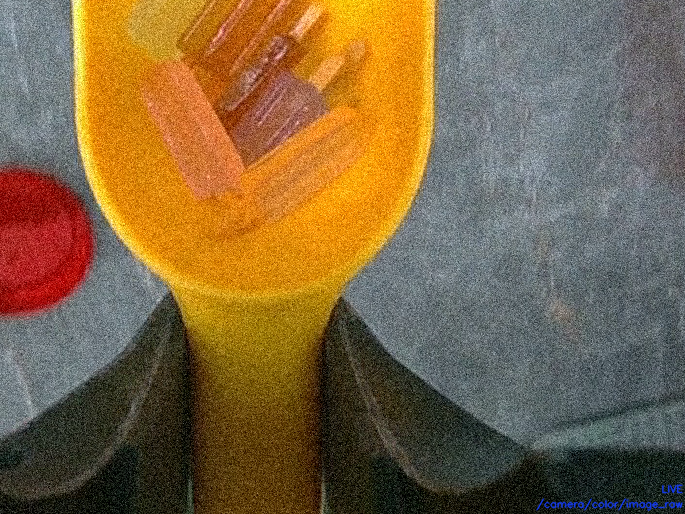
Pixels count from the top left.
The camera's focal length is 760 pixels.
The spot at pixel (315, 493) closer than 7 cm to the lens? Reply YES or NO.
NO.
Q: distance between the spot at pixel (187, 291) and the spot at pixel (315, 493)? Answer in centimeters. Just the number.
4.2
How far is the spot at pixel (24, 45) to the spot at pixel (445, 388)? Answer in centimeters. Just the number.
28.1
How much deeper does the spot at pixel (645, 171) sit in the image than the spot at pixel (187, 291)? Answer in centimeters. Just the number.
28.4
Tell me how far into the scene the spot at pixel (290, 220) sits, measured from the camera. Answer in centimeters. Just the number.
13.5
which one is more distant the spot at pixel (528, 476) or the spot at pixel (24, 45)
spot at pixel (24, 45)
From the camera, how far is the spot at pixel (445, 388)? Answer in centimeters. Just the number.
43.0
